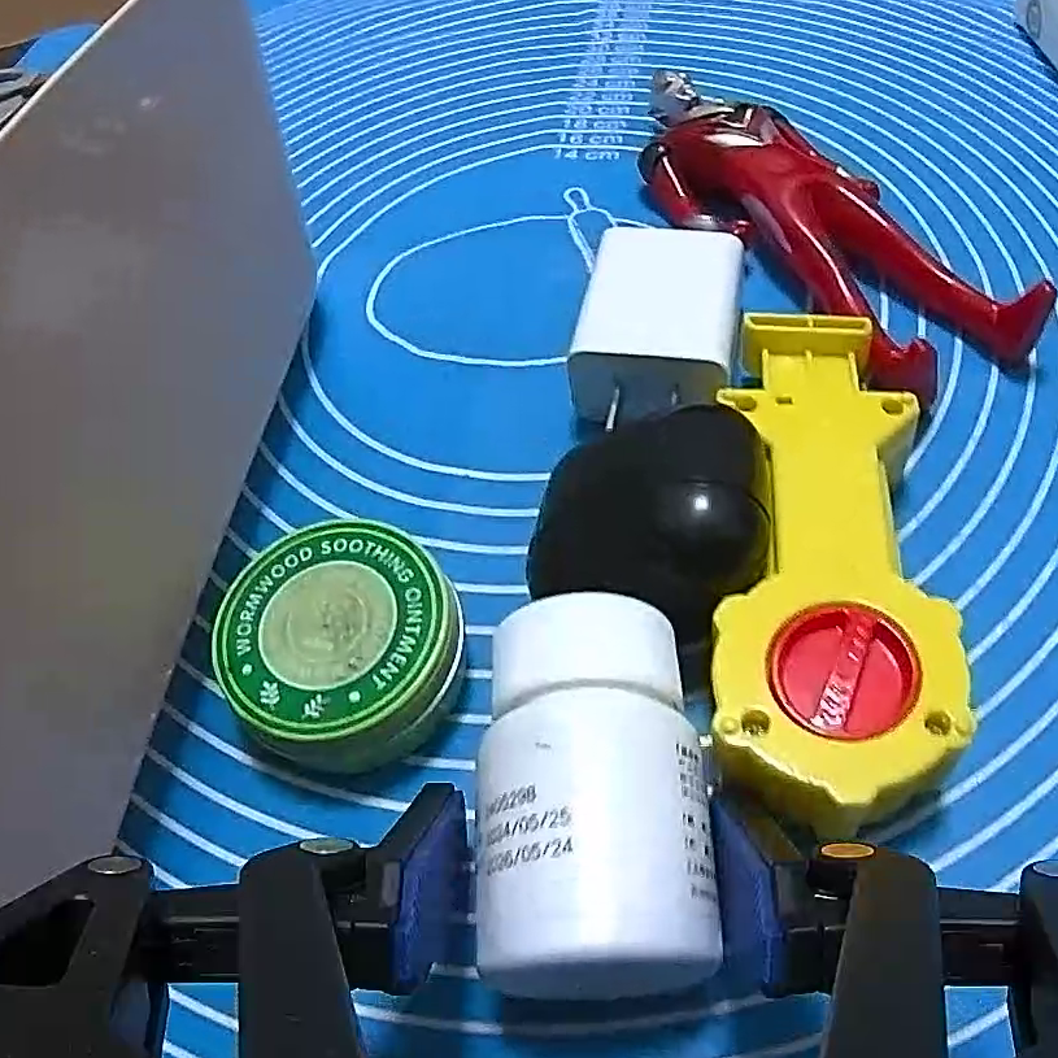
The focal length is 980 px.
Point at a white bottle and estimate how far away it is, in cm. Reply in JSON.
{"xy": [596, 873], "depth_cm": 12.0}
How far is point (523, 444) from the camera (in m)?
0.229
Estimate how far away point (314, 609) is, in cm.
18.5
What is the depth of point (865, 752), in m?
0.153
